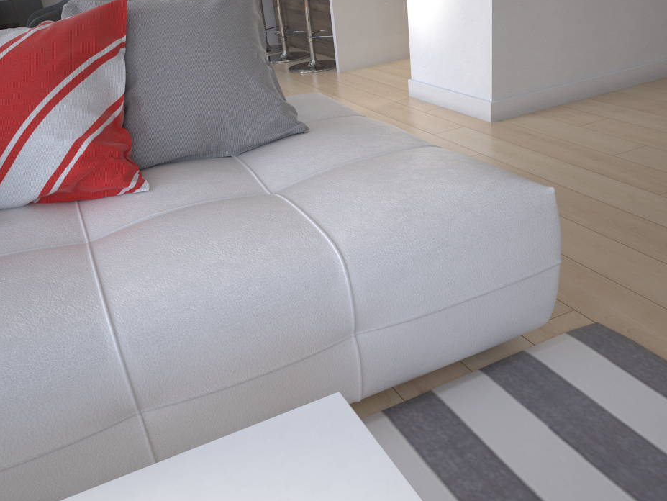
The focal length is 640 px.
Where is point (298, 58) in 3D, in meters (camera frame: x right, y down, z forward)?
(-0.28, -1.56, 5.20)

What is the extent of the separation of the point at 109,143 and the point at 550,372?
1117 millimetres

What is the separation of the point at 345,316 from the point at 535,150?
1.81m

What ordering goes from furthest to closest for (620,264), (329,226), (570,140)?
(570,140) → (620,264) → (329,226)

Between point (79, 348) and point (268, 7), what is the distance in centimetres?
555

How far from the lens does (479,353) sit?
4.95ft

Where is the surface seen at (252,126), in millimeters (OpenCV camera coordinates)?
(-213, -325, 1673)

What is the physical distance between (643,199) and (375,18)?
291 centimetres

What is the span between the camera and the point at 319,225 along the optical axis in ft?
4.07

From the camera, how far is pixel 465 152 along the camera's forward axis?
2765 millimetres

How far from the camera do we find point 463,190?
4.26 ft

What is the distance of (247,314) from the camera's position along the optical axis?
1.10m

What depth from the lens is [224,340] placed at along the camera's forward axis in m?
1.09

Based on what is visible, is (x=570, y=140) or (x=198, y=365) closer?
(x=198, y=365)

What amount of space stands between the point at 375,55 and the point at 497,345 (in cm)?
363

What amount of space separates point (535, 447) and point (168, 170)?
105cm

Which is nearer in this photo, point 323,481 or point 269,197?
point 323,481

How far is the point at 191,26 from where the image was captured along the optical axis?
5.27ft

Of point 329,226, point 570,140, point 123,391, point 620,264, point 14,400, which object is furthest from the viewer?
point 570,140

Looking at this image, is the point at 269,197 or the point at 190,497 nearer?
the point at 190,497

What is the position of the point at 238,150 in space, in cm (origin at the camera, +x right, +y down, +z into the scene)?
(-25, -27, 170)

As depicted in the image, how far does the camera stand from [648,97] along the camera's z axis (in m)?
3.19

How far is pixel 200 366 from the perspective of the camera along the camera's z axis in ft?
3.57
